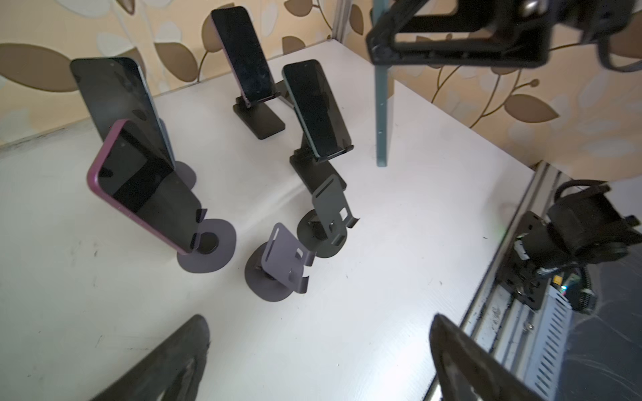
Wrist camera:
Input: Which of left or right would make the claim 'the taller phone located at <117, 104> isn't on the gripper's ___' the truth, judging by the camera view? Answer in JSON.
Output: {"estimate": "right"}
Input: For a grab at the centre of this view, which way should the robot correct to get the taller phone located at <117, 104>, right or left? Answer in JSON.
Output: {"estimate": "left"}
